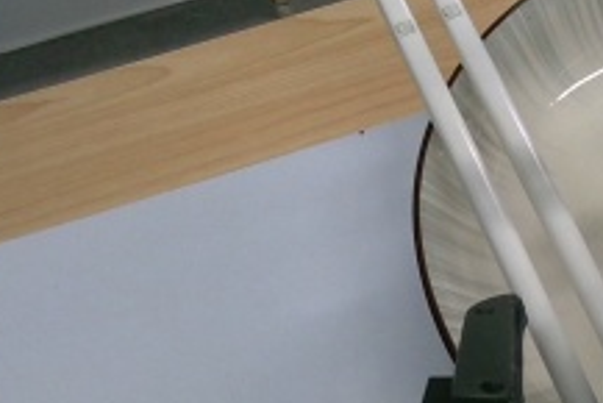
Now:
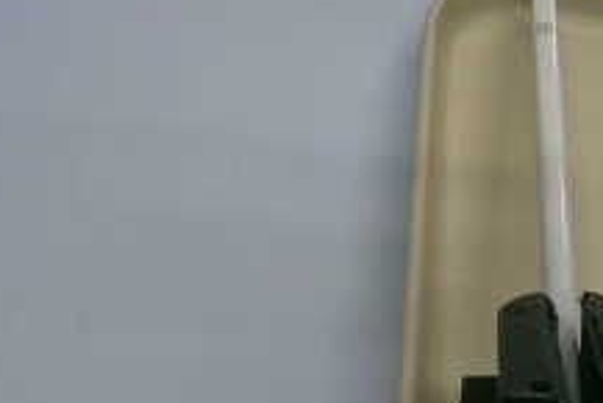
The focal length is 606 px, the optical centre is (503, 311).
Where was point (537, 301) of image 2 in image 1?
on the gripper
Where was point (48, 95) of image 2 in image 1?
out of view
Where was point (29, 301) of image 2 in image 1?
out of view
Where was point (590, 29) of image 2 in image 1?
out of view
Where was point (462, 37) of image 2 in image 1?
out of view
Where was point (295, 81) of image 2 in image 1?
out of view
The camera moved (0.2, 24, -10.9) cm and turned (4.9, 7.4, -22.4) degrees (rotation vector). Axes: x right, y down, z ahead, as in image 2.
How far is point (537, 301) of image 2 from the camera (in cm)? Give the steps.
Match in image 1: it moves with the camera, so can't triangulate
Estimated depth ≈ 10.3 cm
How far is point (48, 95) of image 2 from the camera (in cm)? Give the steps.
Match in image 1: out of view, so can't triangulate
Estimated depth ≈ 14.3 cm
